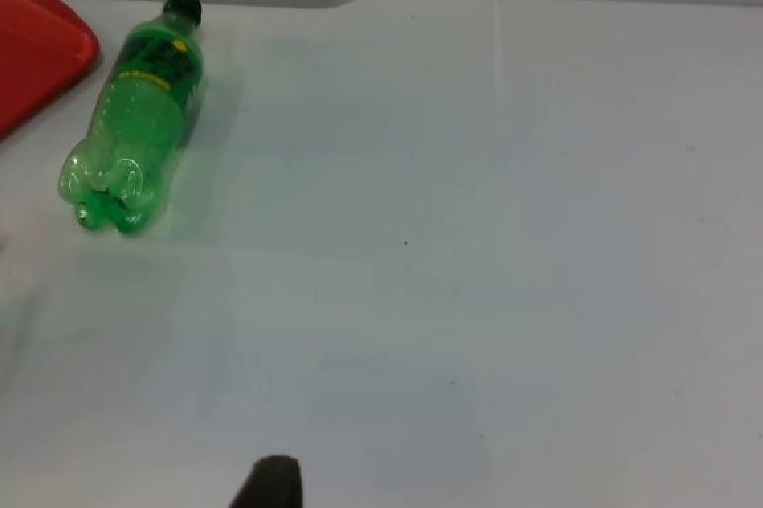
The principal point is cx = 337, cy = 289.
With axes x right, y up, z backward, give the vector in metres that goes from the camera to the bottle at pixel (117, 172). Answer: (-0.138, 0.073, -0.506)
